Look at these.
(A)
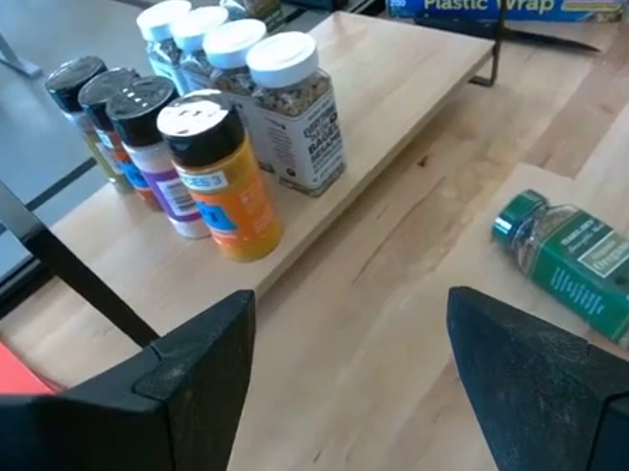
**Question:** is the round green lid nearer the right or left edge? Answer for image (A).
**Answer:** right

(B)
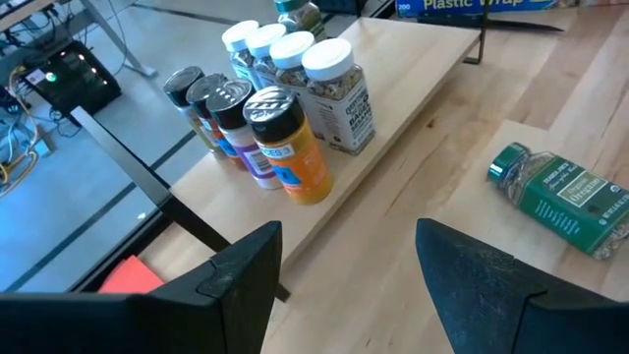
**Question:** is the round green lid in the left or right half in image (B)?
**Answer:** right

